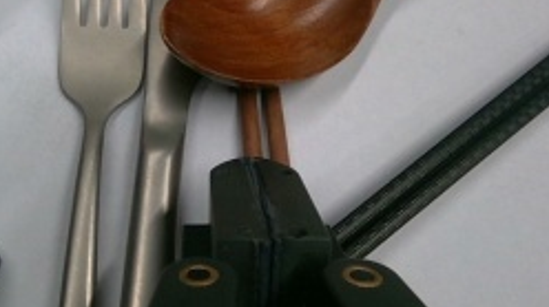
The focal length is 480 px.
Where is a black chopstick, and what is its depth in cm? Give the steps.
Location: (448, 162)
Edge pixels: (492, 100), (517, 131)
Apparent size = sqrt((517 - 492)**2 + (131 - 100)**2) = 40 px
True size ~ 1.1 cm
Depth = focal length * true size / apparent size = 480 * 1.1 / 40 = 13.2 cm
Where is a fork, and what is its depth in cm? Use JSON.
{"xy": [102, 49], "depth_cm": 13.4}
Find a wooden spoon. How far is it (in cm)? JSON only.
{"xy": [268, 18], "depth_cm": 12.6}
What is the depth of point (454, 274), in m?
0.12
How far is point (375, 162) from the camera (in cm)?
13.1
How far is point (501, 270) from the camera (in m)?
0.12
